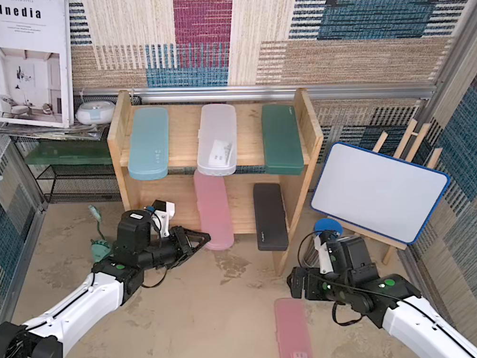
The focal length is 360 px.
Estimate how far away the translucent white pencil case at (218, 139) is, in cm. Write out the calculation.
Actual size ≈ 7.6 cm
Edge pixels: (198, 139), (237, 139)
Size in the image = 237 - 198 = 39 px
Distance = focal length * actual size / size in the image = 360 * 7.6 / 39 = 70.2 cm
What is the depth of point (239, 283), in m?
1.026
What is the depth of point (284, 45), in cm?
88.3
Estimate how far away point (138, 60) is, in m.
0.903
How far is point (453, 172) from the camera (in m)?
0.933
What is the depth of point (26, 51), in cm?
79.1
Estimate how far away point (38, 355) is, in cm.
44.4
